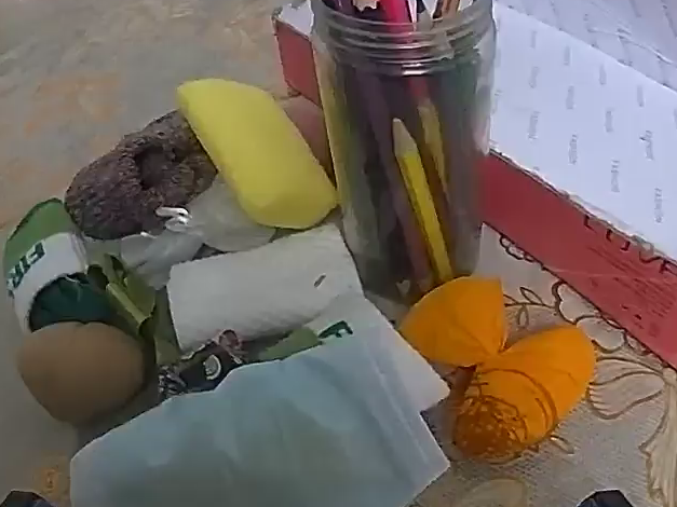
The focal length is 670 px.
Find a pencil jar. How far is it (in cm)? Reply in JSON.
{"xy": [404, 91], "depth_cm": 19.3}
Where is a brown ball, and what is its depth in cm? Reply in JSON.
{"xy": [80, 372], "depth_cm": 24.7}
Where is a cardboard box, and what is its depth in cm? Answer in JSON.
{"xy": [668, 100], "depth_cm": 33.2}
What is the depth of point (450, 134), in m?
0.211
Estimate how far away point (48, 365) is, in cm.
24.8
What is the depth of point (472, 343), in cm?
23.9
